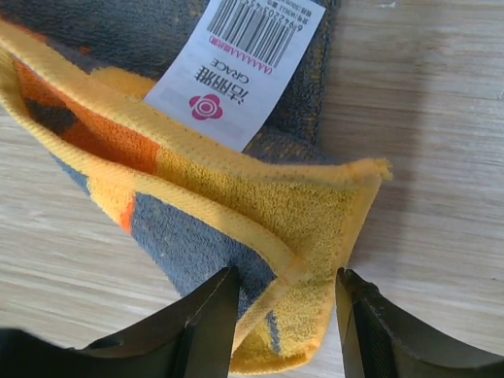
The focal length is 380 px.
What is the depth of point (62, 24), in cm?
12.7
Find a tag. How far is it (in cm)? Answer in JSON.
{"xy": [225, 82], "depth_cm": 10.7}
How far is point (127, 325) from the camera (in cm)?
21.3
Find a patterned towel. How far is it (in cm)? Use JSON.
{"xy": [277, 211], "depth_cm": 13.1}
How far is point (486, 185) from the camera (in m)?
0.123
